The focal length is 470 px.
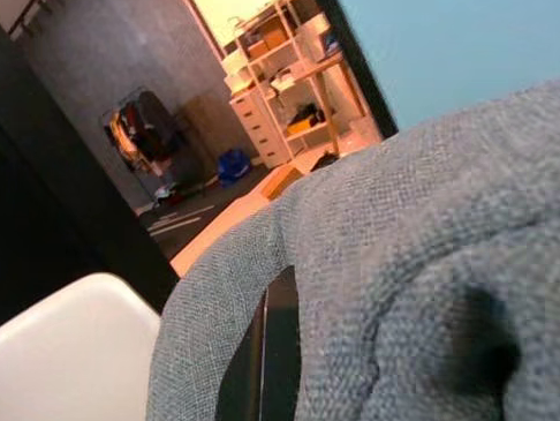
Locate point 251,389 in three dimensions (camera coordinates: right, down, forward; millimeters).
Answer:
(-4, 27, 69)

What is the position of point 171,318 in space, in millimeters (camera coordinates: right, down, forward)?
(-28, 27, 118)

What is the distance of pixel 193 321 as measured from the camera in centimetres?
11.4

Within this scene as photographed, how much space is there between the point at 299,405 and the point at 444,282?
0.082 feet

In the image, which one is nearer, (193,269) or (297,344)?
(297,344)

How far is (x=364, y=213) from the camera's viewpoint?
68 mm

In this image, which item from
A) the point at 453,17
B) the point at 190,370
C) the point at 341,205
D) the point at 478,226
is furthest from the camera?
the point at 453,17

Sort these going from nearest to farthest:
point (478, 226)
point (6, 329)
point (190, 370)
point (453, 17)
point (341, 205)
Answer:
point (478, 226) < point (341, 205) < point (190, 370) < point (453, 17) < point (6, 329)

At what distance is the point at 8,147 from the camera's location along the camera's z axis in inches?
40.84

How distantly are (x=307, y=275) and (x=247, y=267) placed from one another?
0.048m

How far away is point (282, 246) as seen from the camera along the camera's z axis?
4.63 inches

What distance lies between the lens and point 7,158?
104.0 centimetres

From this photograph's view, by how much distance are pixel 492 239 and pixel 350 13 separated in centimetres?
51.8

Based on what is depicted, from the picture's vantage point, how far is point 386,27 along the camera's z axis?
50.5 centimetres

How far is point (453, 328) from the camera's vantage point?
0.175 feet

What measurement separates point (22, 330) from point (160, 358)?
2.129 feet

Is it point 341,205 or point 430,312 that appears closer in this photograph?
point 430,312

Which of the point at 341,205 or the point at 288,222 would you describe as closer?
the point at 341,205

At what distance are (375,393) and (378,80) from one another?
0.522 metres

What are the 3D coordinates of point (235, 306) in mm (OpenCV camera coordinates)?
(-11, 23, 113)

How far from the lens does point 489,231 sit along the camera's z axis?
0.053 metres

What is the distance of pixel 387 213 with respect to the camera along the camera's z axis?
0.065 metres

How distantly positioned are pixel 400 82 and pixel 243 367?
1.646ft
